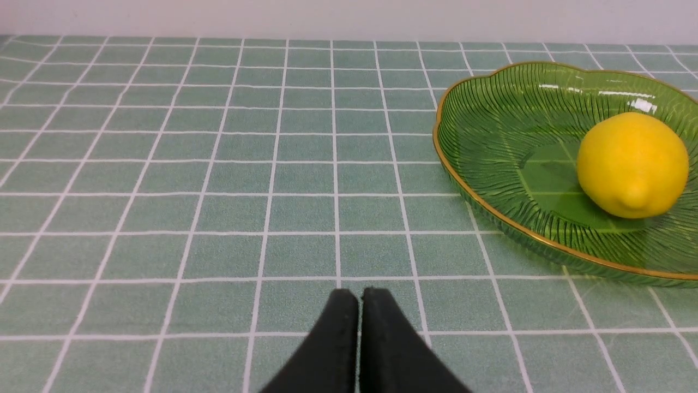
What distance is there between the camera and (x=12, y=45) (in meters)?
0.543

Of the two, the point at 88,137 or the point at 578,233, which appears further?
the point at 88,137

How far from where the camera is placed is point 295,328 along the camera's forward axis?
292mm

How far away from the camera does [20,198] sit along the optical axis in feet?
1.184

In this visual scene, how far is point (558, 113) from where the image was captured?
47.2cm

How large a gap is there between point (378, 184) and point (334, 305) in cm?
29.5

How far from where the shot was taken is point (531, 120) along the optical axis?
1.526ft

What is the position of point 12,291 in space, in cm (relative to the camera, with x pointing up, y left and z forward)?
(-5.4, 20.6, 30.0)

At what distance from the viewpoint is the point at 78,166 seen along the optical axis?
1.282ft

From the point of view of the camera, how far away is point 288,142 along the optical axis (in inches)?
16.91

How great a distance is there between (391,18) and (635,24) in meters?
0.295

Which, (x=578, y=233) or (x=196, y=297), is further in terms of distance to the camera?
(x=578, y=233)

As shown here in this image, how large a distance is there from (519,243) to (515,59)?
1.018 ft

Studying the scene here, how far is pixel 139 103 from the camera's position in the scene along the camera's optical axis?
1.518 feet

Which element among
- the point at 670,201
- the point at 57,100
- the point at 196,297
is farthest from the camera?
the point at 57,100

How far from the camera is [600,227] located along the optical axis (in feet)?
1.206

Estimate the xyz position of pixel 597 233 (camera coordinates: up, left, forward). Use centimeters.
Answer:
(-2.3, -18.0, 36.2)

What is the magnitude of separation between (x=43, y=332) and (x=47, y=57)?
1.189ft

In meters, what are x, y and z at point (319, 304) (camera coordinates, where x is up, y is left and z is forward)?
(-0.063, 0.020, 0.305)

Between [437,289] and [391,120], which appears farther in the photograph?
[391,120]

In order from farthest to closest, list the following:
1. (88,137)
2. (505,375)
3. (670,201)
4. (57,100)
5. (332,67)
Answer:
(332,67) > (57,100) > (88,137) > (670,201) > (505,375)

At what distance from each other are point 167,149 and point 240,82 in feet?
0.413

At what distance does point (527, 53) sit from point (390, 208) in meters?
0.326
